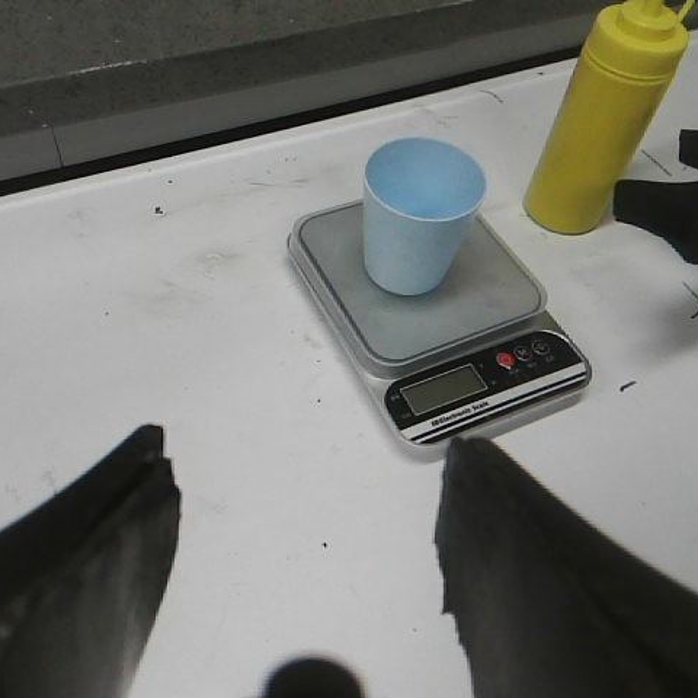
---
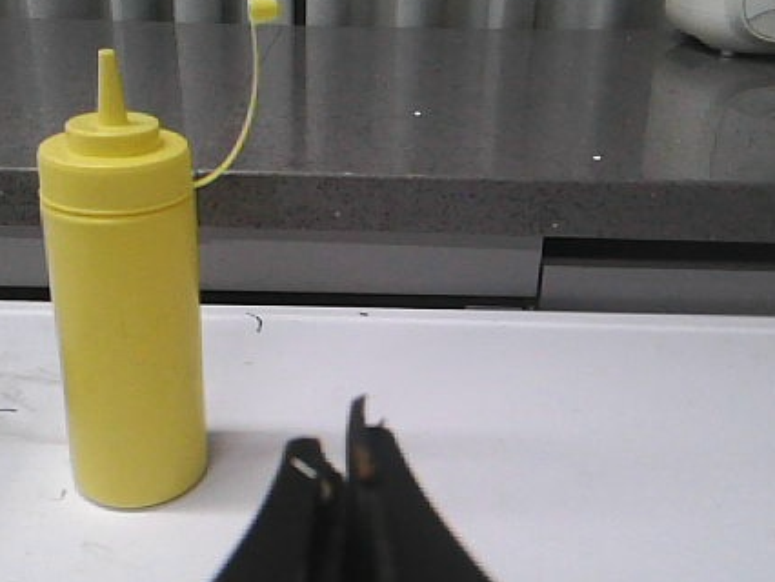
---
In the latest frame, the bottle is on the left.
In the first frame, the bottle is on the right.
